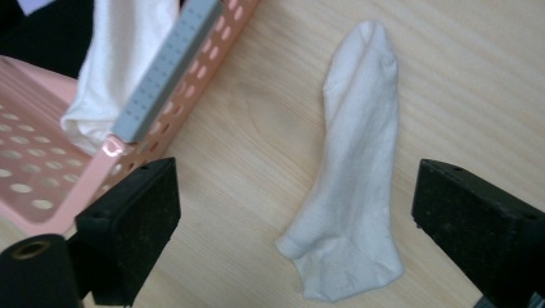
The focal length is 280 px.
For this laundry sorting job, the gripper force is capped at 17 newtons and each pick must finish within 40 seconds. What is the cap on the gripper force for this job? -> The gripper force is capped at 17 newtons.
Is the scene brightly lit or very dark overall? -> Brightly lit
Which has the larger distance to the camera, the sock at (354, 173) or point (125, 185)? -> The sock at (354, 173)
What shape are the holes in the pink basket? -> Rounded ovals
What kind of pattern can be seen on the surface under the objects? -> The surface has a pale wood-grain pattern.
